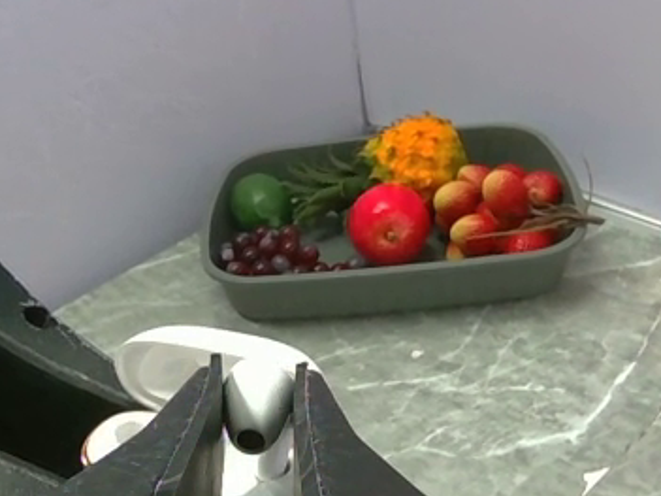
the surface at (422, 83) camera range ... 93 cm.
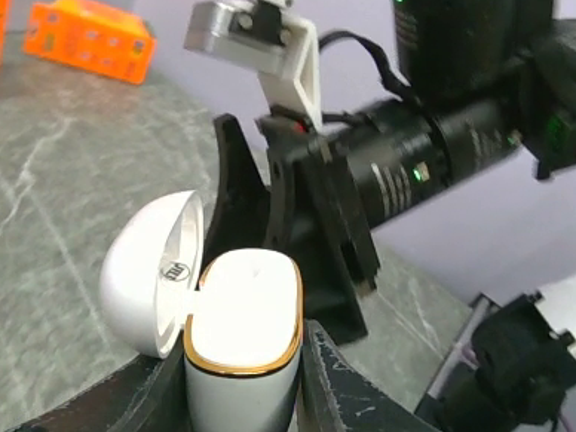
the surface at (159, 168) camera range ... 70 cm.
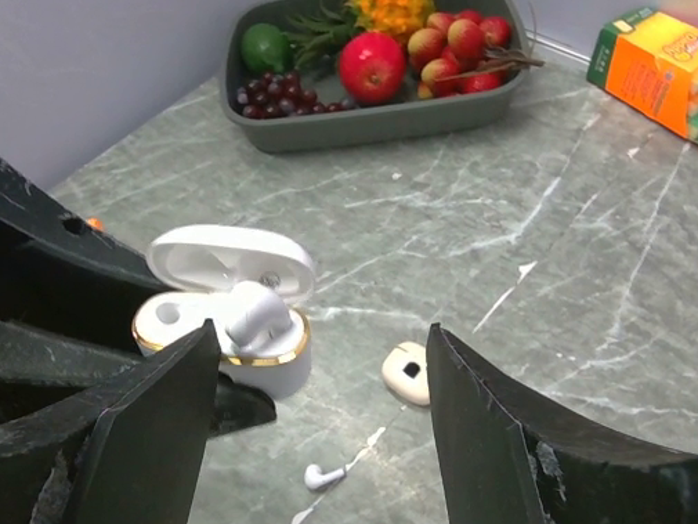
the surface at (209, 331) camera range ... 14 cm.
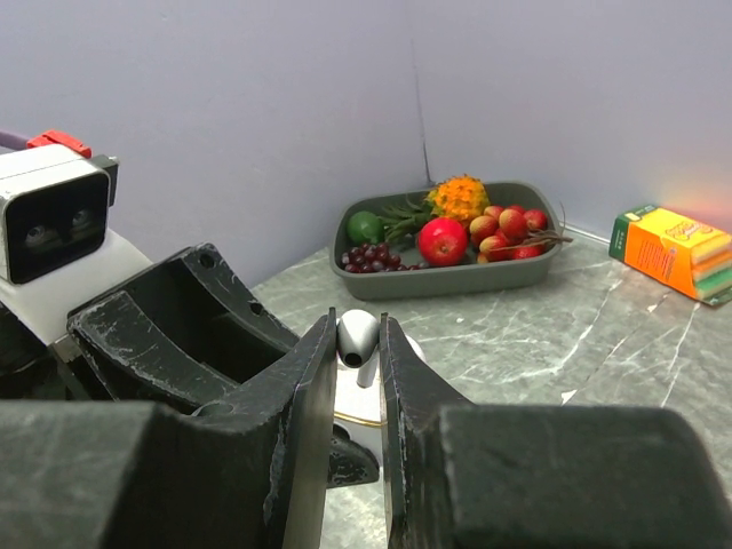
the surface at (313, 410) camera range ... 9 cm.
